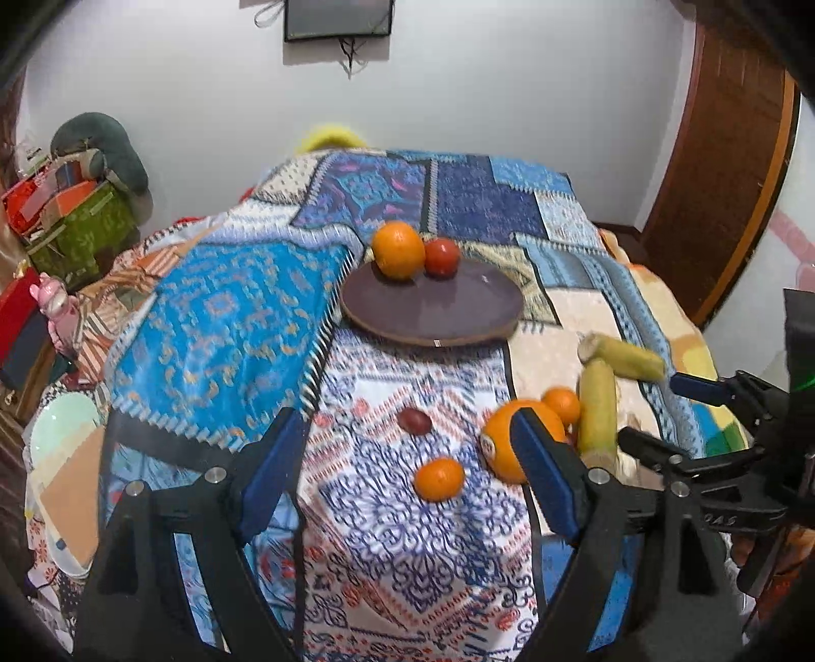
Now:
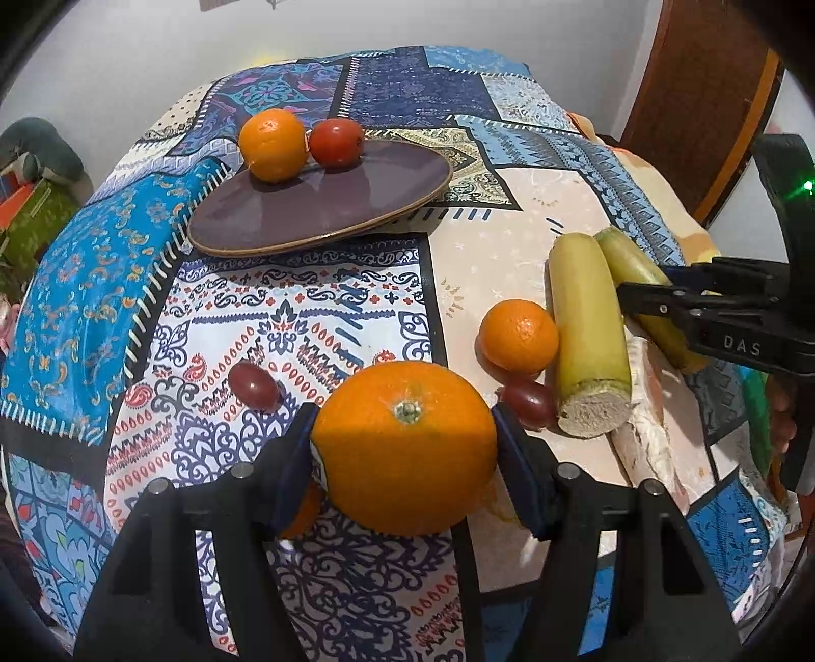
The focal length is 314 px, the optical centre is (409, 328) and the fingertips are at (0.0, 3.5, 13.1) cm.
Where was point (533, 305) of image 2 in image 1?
[568, 390]
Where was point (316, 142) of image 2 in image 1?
[430, 256]
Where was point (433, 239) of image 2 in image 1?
[511, 344]
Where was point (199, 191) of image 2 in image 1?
[338, 274]
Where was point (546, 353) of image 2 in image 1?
[574, 416]
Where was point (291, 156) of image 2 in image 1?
[413, 265]
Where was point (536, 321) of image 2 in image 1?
[570, 399]
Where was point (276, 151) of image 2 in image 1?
[403, 259]
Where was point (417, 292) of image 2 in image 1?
[503, 377]
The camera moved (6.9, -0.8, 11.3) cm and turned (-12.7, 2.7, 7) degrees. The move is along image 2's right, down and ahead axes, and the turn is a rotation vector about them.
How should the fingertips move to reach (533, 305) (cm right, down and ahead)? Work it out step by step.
In image 1: (568, 390)
Lens distortion: too large to triangulate
Depth ≈ 13.2 cm
Right of the camera ≈ 5.5 cm
Down from the camera ≈ -1.0 cm
Offset = (right, down, depth) - fingertips = (5.5, -1.0, 13.2) - (0.0, 3.5, 13.1) = (5.5, -4.5, 0.1) cm
Between the fingers? no
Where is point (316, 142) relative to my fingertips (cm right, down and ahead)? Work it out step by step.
In image 1: (430, 256)
Lens distortion: too large to triangulate
Depth ≈ 21.8 cm
Right of the camera ≈ -7.6 cm
Down from the camera ≈ -15.4 cm
Offset = (right, down, depth) - fingertips = (-7.6, -15.4, 21.8) - (0.0, 3.5, 13.1) = (-7.6, -18.9, 8.7) cm
Between the fingers? no
